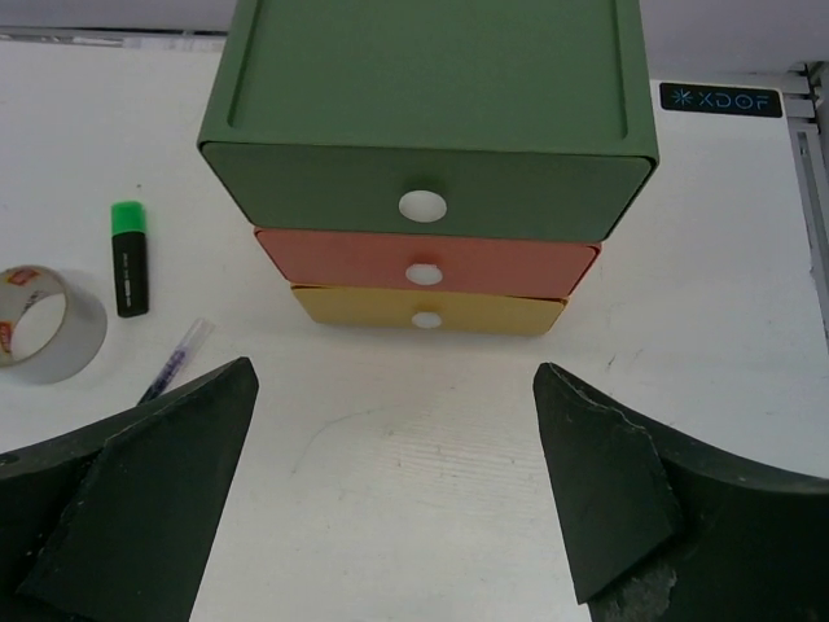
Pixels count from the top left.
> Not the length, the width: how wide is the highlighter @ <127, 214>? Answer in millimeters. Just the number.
26
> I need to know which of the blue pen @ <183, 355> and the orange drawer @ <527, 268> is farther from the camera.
blue pen
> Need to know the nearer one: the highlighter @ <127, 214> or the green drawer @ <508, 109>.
green drawer
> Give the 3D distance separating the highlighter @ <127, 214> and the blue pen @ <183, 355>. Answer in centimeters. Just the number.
14.0
